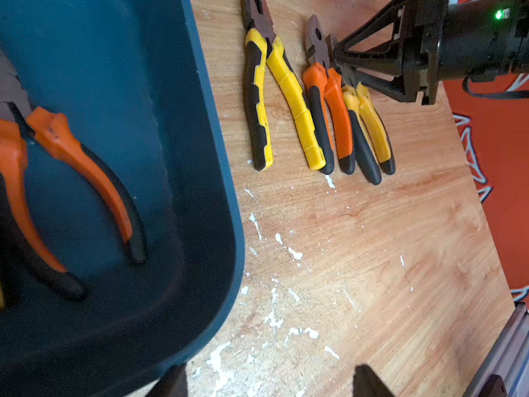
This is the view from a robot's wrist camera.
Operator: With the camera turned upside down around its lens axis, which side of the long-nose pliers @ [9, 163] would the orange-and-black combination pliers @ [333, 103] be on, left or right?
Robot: left
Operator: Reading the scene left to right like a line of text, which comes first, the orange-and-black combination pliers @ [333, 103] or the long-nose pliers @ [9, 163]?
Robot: the long-nose pliers
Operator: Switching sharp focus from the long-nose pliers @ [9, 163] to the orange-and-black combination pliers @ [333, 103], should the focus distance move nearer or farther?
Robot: farther
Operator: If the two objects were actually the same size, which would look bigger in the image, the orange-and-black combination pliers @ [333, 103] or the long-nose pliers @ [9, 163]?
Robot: the long-nose pliers
